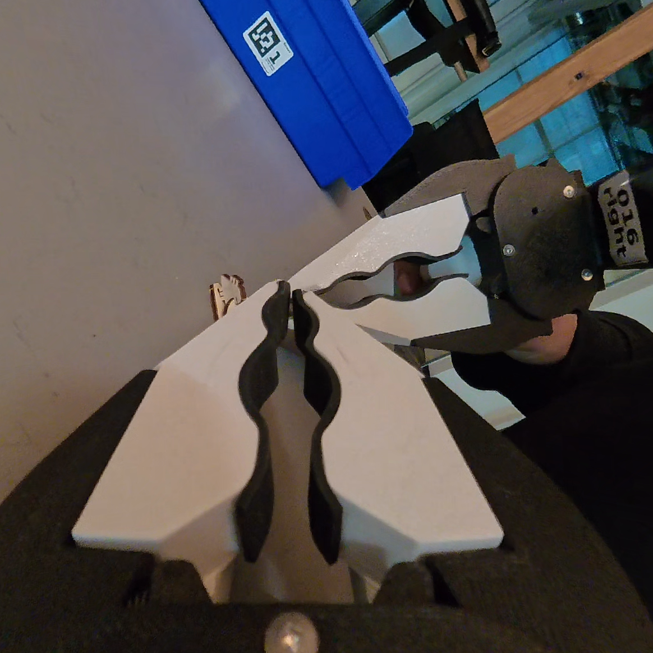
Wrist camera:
Prompt: distance from camera to the blue plastic bin at (274,16)?
Response: 391 mm

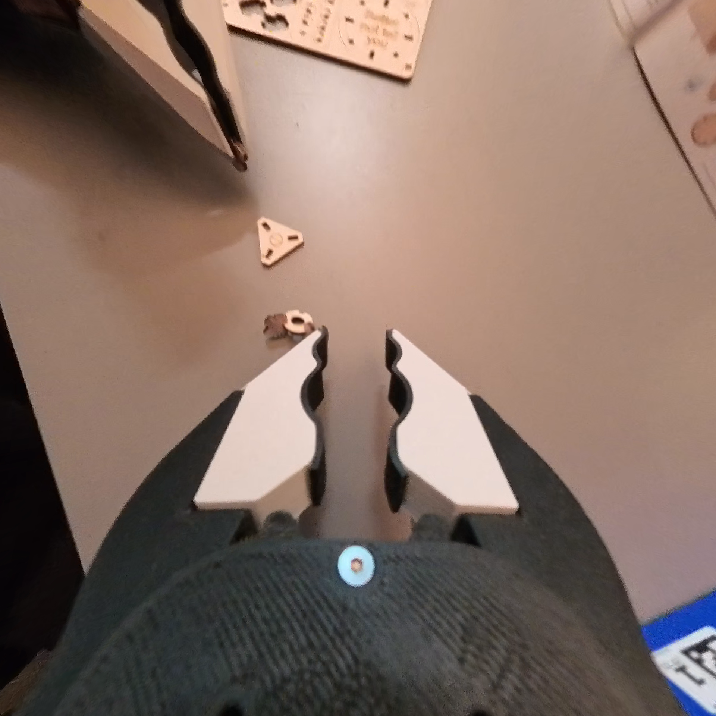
Prompt: distance from camera to the triangle at (278,241)?
Response: 183 mm

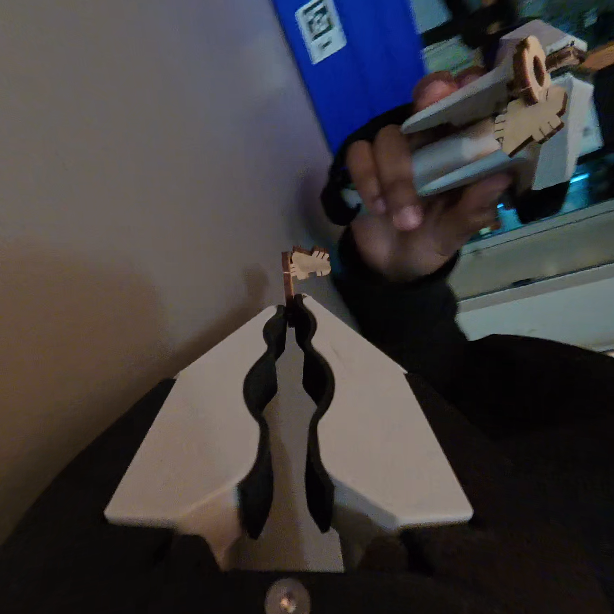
Prompt: distance from camera to the grey table at (35,84)?
Response: 115 mm

